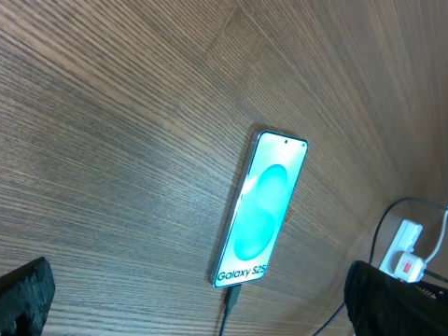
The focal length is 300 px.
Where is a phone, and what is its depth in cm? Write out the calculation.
Location: (276, 153)
Opposite edges: (236, 284), (282, 134)
Apparent size = sqrt((282 - 236)^2 + (284 - 134)^2) = 157 px
Real size: about 14.5 cm
Distance from the camera = focal length * real size / apparent size = 300 * 14.5 / 157 = 27.7 cm
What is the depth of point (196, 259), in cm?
25.1
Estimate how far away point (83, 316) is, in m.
0.202
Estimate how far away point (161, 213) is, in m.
0.214
